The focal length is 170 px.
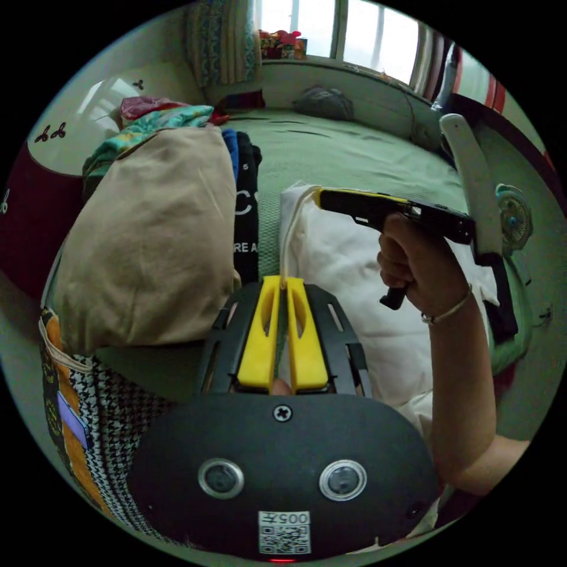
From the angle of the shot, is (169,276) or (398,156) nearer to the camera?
(169,276)

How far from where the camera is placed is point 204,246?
0.181m

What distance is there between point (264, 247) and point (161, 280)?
189 mm

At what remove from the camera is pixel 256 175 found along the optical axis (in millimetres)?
261

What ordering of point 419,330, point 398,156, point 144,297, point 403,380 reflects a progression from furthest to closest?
point 398,156
point 419,330
point 403,380
point 144,297

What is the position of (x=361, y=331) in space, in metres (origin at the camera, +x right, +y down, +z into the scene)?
(0.129, 0.074, 0.264)

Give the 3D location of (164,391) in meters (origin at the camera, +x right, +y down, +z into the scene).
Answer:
(-0.251, 0.212, 0.244)

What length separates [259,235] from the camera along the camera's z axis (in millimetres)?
311

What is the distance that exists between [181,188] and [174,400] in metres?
0.382

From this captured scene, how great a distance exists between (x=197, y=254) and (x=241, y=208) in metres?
0.111

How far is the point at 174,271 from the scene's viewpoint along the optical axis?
0.560 feet

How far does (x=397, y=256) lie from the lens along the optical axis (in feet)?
0.479

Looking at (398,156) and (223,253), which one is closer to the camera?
(223,253)

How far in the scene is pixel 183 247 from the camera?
17.4 cm

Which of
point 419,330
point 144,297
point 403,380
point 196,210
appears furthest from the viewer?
point 419,330

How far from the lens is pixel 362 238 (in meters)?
0.327

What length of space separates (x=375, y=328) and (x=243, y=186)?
0.334 m

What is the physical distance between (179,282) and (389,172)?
2.452 feet

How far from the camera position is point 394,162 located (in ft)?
1.777

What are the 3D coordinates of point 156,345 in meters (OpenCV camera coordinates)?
(-0.173, 0.077, 0.171)

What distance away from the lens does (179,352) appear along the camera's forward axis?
246mm

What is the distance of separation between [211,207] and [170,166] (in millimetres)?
111

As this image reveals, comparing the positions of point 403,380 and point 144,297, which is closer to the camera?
point 144,297
